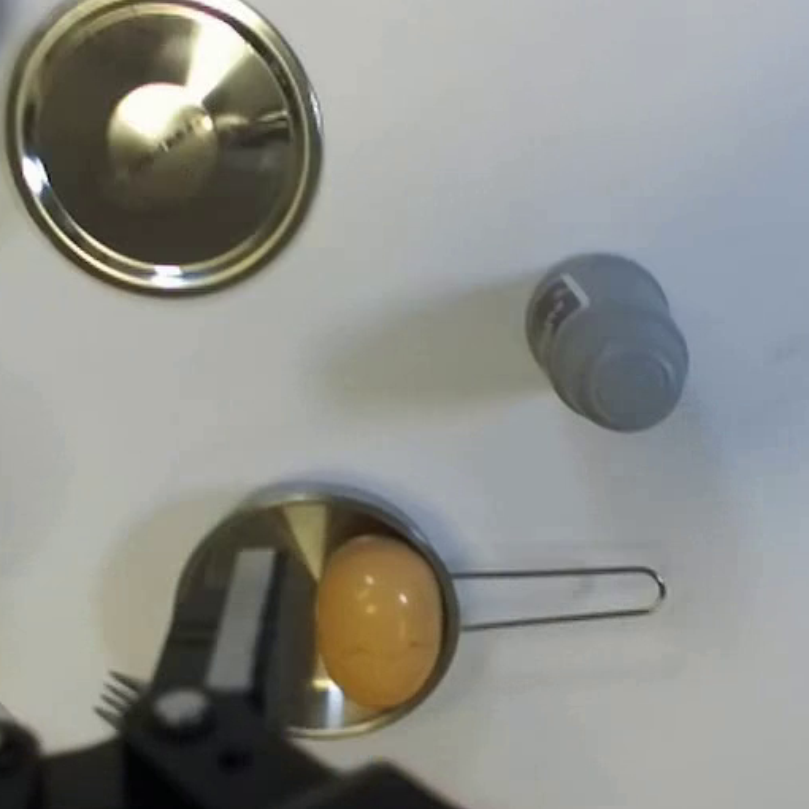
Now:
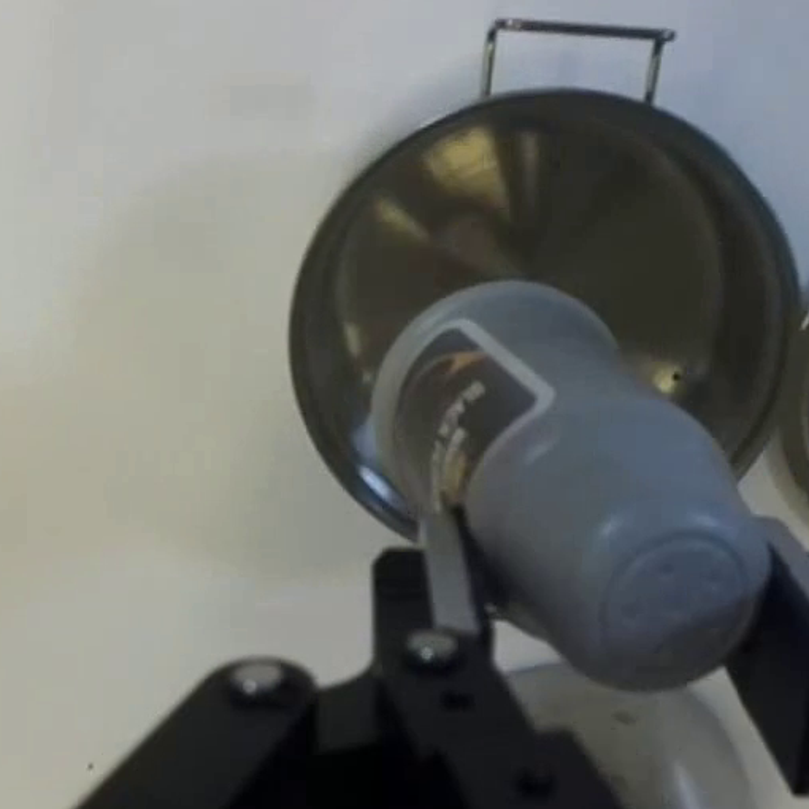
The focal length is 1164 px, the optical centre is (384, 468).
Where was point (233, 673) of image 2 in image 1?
on the gripper
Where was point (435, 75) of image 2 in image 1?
out of view
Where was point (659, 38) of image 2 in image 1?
out of view
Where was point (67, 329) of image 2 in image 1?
out of view
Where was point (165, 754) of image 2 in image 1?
on the gripper
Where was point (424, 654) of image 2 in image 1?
on the gripper
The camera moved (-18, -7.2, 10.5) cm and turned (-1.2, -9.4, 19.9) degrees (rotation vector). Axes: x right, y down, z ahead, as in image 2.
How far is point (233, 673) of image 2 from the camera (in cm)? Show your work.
Match in image 1: it moves with the camera, so can't triangulate
Depth by eye ~ 11.9 cm
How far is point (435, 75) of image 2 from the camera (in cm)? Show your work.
Match in image 1: out of view, so can't triangulate
Depth by eye ~ 24.8 cm
